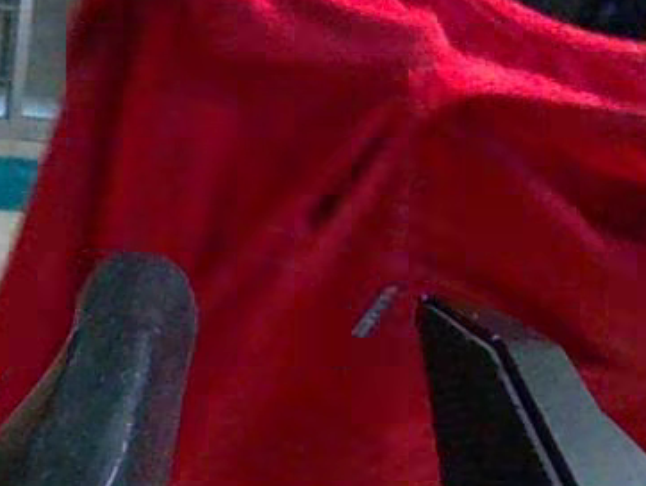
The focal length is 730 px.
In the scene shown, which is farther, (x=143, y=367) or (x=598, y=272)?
(x=598, y=272)

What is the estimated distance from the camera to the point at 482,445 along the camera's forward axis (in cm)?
8.3

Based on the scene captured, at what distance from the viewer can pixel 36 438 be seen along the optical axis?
0.06 meters

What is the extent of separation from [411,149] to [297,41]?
1.38 inches

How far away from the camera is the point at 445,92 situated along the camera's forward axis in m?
0.15

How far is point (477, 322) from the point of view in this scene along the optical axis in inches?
3.56

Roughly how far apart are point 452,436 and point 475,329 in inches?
0.56

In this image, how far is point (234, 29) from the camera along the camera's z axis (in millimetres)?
123

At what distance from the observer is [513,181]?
0.558ft

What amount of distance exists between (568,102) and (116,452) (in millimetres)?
137

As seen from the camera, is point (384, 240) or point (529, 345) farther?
point (384, 240)

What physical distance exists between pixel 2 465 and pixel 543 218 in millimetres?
142

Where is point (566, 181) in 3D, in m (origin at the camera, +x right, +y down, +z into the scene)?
(0.058, -0.015, 0.180)

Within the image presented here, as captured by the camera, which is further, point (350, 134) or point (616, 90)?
point (616, 90)

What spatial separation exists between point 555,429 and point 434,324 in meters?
0.03

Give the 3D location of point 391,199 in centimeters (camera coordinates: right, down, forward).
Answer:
(1.4, -0.9, 15.5)

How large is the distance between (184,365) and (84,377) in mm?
20

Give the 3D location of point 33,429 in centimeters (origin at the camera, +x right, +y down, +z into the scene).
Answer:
(-2.6, 1.6, 6.2)

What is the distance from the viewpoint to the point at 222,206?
0.468 feet

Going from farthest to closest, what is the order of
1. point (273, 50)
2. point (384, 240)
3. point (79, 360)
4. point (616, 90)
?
point (616, 90)
point (384, 240)
point (273, 50)
point (79, 360)

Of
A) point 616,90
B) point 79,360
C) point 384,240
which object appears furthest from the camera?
point 616,90

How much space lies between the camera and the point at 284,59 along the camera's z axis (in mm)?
131

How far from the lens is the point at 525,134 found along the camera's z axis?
0.549 ft
